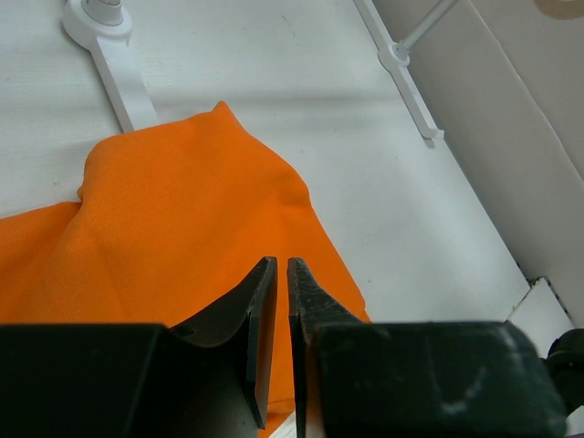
Input: Give me the depth of the worktop @ (x=411, y=219). Answer in mm.
Output: 531 millimetres
